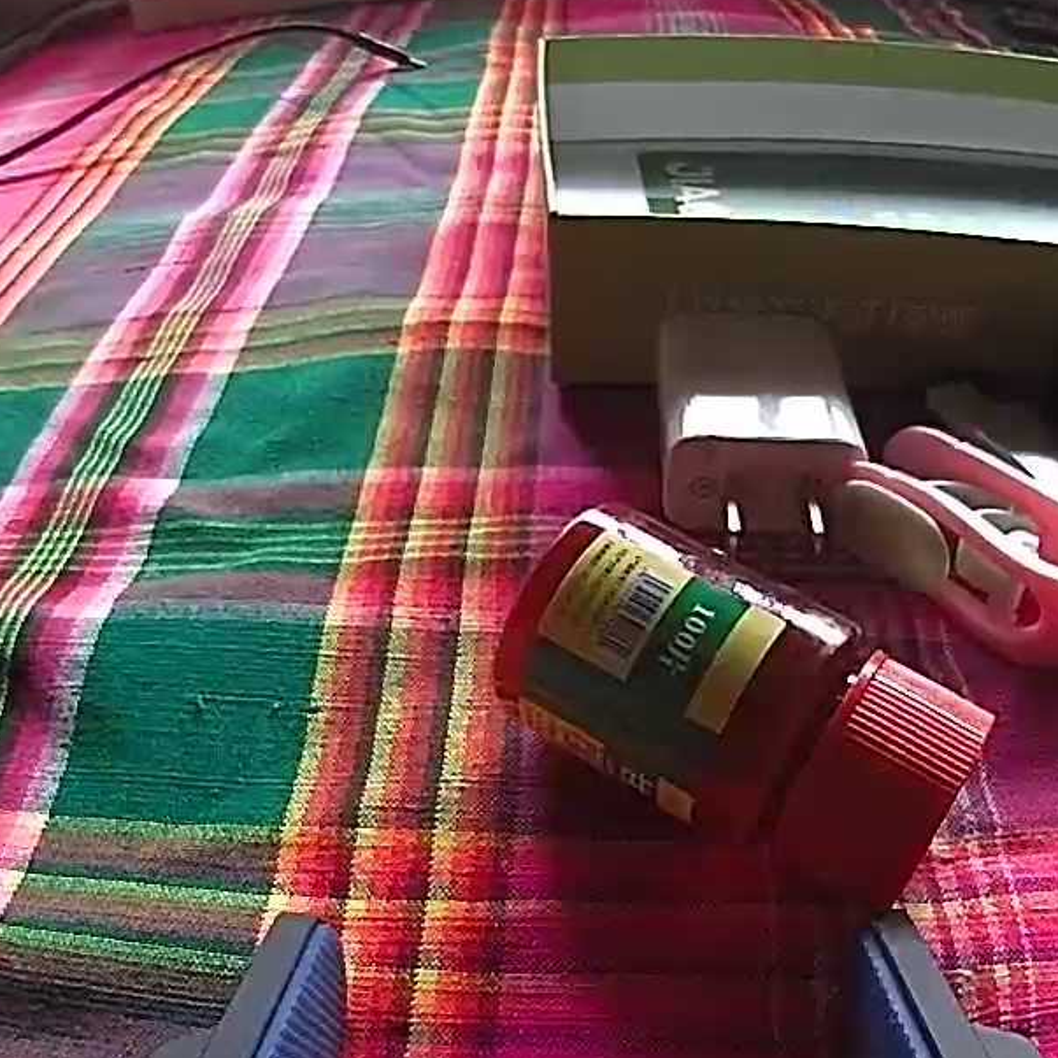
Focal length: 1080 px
Does a rightward nudge carry the white charger toward the centre or away from the centre of the image? away from the centre
Of right or left, which half of the picture contains the white charger? right
